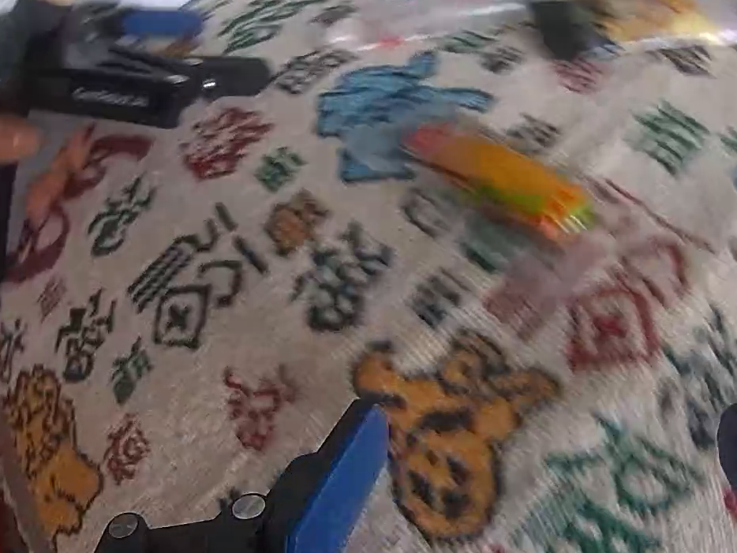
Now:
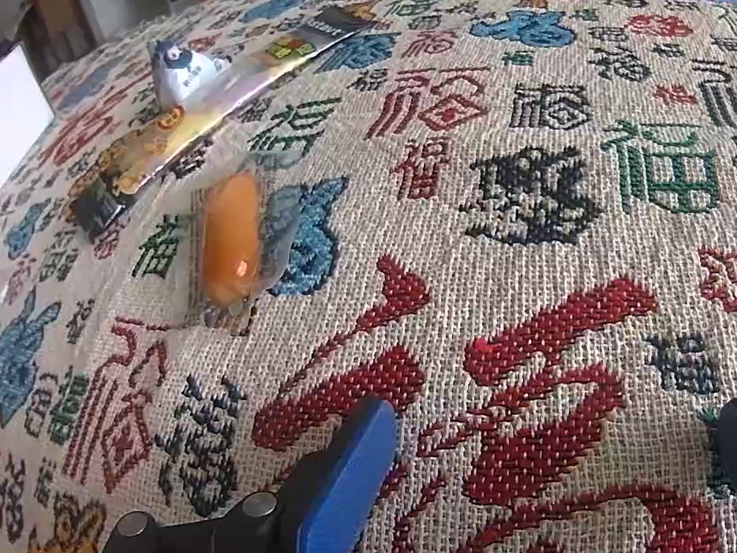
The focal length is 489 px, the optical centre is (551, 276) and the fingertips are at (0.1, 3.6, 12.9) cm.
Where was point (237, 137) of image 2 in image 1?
[736, 70]
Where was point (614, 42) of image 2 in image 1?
out of view
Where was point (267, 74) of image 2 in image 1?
out of view
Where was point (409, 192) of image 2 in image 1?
out of view
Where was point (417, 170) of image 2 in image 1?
out of view
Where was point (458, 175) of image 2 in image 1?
out of view
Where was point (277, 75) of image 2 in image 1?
out of view
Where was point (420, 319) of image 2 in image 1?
out of view
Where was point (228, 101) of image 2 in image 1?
[726, 23]
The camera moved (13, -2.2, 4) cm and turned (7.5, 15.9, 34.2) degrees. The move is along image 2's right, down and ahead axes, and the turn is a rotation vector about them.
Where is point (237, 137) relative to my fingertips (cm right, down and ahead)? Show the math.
Same point in image 1: (736, 70)
Lens distortion: too large to triangulate
Depth by eye ≈ 20.7 cm
Right of the camera ≈ -16.2 cm
Down from the camera ≈ -7.2 cm
Offset = (right, down, depth) - fingertips = (-16.2, -7.2, 20.7) - (0.1, 3.6, 12.9) = (-16.3, -10.8, 7.8) cm
Is that point where the fingertips would close? no
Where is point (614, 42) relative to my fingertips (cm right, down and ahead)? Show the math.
Same point in image 1: out of view, so can't triangulate
Depth by eye ≈ 24.3 cm
Right of the camera ≈ 3.4 cm
Down from the camera ≈ -12.8 cm
Offset = (right, down, depth) - fingertips = (3.4, -12.8, 24.3) - (0.1, 3.6, 12.9) = (3.3, -16.4, 11.4) cm
Is that point where the fingertips would close? no
